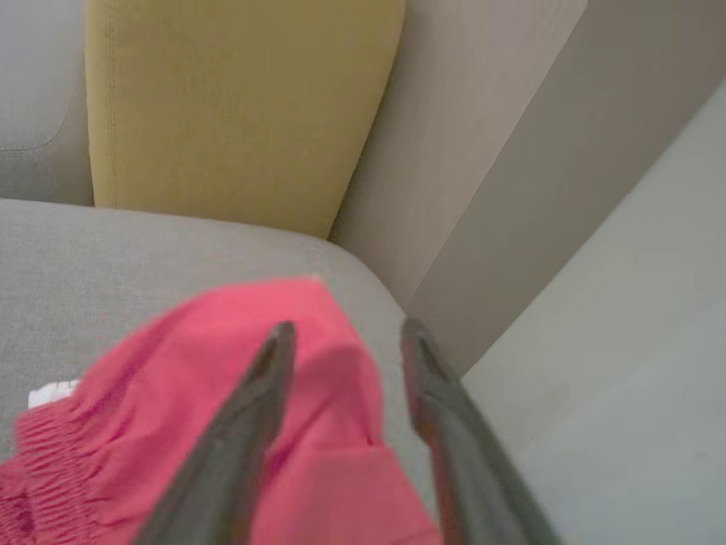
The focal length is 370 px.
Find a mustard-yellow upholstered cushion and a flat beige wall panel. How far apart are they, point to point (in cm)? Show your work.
Mustard-yellow upholstered cushion: pixel (236, 106), depth ≈ 37.7 cm
Flat beige wall panel: pixel (485, 151), depth ≈ 34.0 cm
Gap across the image ≈ 24.7 cm
Depth gap = 37.7 − 34.0 = 3.7 cm
Distance = √(gap across the image² + depth gap²) = √(24.7² + 3.7²) = 25.0 cm
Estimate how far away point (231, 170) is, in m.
0.42
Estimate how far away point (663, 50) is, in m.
0.31
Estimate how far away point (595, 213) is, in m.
0.44
